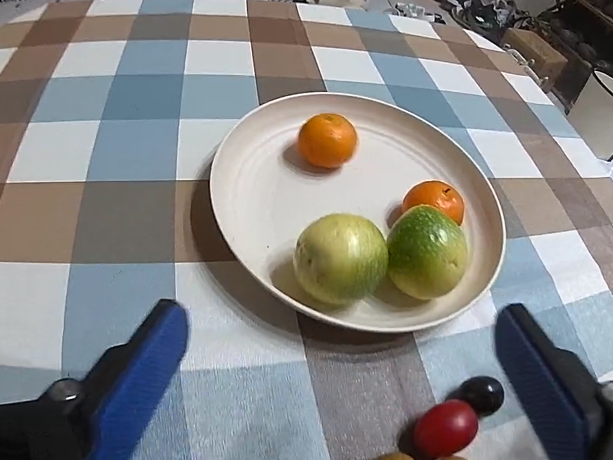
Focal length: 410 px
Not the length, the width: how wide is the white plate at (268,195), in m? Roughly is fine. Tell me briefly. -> The white plate at (268,195) measures 0.19 m across.
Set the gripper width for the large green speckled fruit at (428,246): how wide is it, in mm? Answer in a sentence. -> A grasp on the large green speckled fruit at (428,246) requires a jaw opening of about 47 mm.
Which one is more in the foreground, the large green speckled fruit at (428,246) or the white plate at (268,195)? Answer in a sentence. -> Out of the large green speckled fruit at (428,246) and the white plate at (268,195), closest to the camera is the large green speckled fruit.
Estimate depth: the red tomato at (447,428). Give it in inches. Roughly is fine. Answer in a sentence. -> Along the camera's viewing axis, the red tomato at (447,428) is 7 in out.
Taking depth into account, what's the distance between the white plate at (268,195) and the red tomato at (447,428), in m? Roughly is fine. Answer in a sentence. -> The distance from the white plate at (268,195) to the red tomato at (447,428) is 0.18 m.
